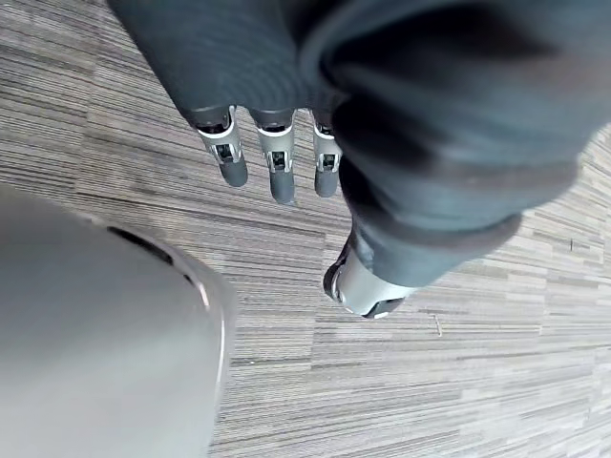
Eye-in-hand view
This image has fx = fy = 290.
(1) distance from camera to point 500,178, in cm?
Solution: Approx. 6.2 centimeters.
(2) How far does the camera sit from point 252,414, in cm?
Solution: Approx. 55.6 centimeters.
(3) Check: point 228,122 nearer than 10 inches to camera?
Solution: Yes.
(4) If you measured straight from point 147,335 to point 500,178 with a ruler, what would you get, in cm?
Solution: Approx. 14.3 centimeters.
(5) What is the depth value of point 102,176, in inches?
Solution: Approx. 17.2 inches.
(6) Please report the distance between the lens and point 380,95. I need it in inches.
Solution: Approx. 2.4 inches.
